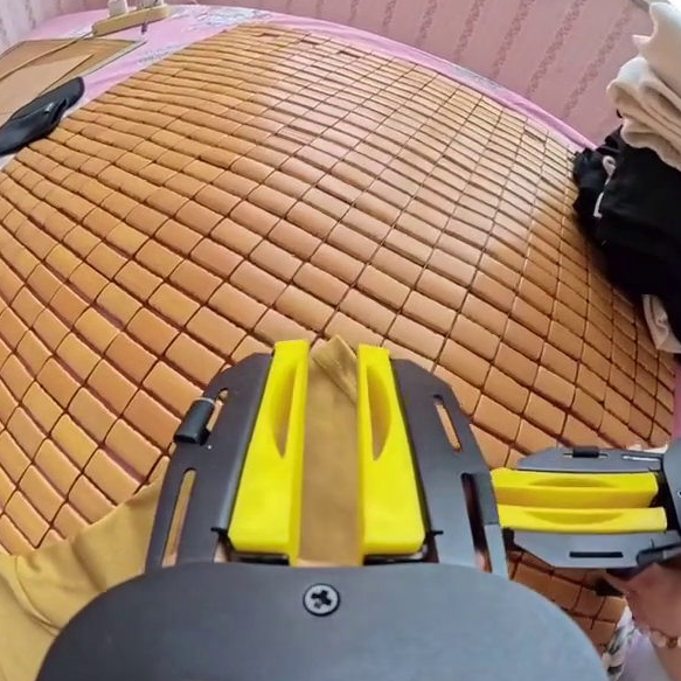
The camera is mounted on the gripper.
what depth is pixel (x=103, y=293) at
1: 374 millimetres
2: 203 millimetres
2: 203 millimetres
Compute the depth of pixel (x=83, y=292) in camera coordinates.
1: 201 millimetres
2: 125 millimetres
1: 201 millimetres
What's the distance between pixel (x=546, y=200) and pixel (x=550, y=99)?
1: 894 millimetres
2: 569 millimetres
1: 894 millimetres
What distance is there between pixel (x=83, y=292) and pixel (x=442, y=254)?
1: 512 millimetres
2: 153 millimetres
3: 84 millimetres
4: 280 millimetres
4: 280 millimetres
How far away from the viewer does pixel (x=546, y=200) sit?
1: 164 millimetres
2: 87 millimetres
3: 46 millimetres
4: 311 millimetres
4: 311 millimetres
